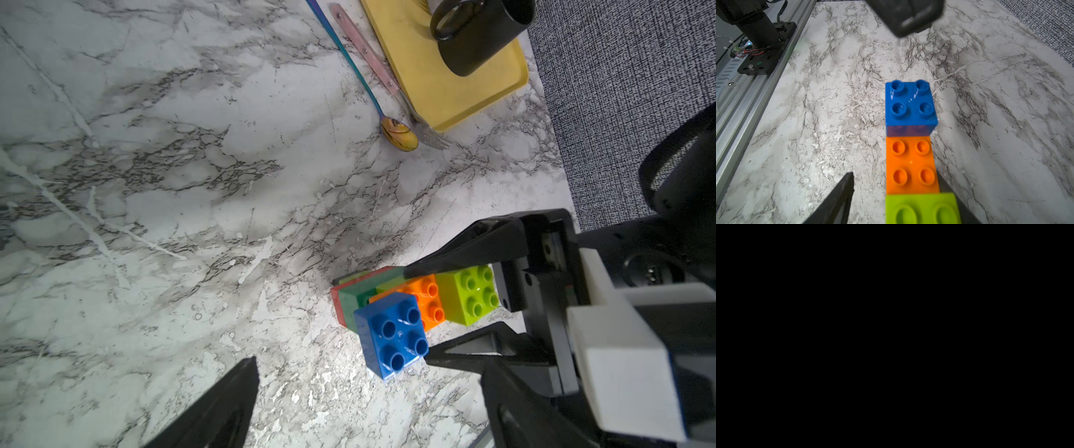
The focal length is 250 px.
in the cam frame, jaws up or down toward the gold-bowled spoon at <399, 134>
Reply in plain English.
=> The answer is up.
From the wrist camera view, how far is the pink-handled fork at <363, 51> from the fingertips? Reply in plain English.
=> About 32.1 centimeters straight-line.
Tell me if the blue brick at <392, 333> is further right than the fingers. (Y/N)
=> Y
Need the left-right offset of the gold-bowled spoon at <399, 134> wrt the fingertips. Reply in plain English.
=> Roughly 4.1 centimeters right.
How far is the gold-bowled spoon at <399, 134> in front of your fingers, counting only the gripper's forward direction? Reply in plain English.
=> Close to 25.5 centimeters.
